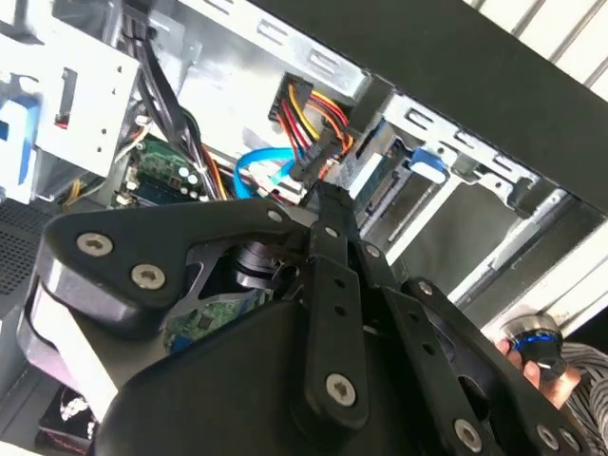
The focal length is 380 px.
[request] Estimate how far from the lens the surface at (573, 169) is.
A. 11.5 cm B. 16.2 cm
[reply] B
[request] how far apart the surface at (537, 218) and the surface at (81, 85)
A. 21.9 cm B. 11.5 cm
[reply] A
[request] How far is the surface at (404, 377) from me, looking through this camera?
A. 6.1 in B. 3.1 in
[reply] B
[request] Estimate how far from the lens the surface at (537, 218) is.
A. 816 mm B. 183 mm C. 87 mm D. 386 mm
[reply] B
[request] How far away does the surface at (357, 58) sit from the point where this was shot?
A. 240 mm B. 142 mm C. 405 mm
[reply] B
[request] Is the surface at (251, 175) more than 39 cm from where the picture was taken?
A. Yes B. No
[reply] B
